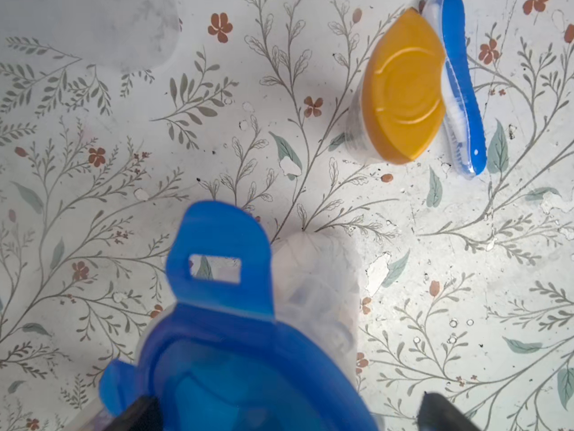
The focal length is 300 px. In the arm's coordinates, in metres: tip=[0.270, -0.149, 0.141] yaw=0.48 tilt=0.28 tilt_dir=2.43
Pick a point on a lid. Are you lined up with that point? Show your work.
Lid: at (402, 95)
Spot straight below the gripper: (299, 410)
Error right in the picture: about 0.032 m
Error up in the picture: about 0.093 m
Picture right, in the arm's axes = (cos(yaw), sin(yaw)) = (cos(0.48), sin(0.48)) = (0.887, 0.462)
Picture up, in the arm's axes = (-sin(yaw), cos(yaw)) = (-0.462, 0.887)
Move = error right * picture right + error up * picture up = 0.032 * (0.887, 0.462) + 0.093 * (-0.462, 0.887) = (-0.015, 0.097) m
Target = tip + move = (0.270, -0.149) + (-0.015, 0.097) = (0.255, -0.052) m
Length of the move = sqrt((-0.015)^2 + 0.097^2) = 0.098 m
Lined up (within 0.02 m)? 0.098 >= 0.02, so no
